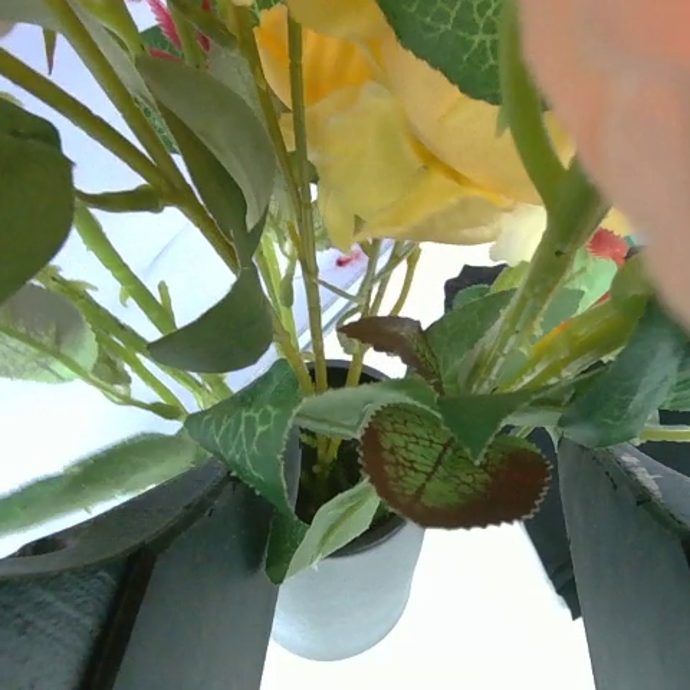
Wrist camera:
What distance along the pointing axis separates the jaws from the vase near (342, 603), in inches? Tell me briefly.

It's 0.5 inches.

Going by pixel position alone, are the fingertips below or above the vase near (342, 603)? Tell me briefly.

In the frame, the fingertips are above the vase near (342, 603).

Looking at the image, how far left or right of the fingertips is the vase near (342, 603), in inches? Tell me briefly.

Close to 1.6 inches to the left.

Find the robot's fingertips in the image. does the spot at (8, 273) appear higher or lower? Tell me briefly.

The spot at (8, 273) is higher in the image.

